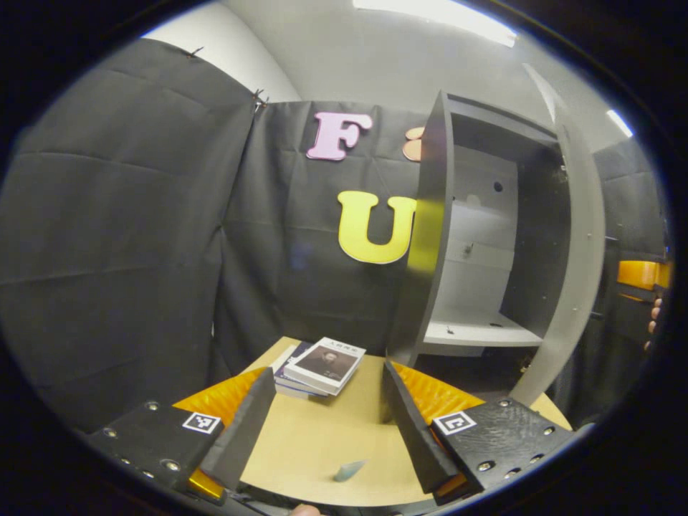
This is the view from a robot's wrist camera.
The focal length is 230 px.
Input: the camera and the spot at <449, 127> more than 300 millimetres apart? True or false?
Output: True
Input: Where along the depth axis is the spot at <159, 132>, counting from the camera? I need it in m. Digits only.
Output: 0.527
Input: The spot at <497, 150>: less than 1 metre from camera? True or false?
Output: True
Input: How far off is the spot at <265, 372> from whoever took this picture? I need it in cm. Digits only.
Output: 13.0
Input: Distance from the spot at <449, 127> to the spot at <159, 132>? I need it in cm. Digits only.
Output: 97.6
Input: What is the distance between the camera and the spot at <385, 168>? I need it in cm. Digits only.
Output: 98.4
